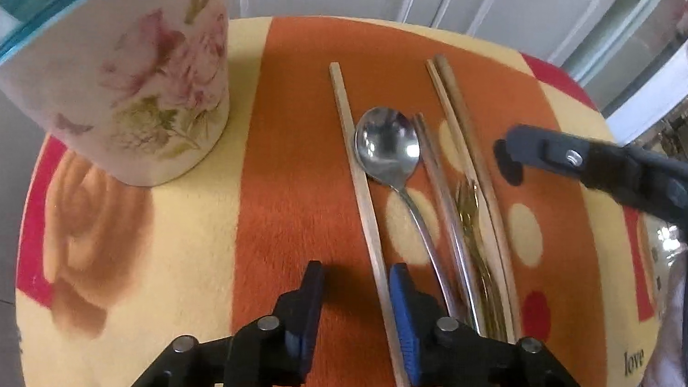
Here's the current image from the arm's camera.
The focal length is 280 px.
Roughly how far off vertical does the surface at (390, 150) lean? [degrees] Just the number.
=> 62
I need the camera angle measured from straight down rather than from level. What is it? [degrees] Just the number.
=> 26
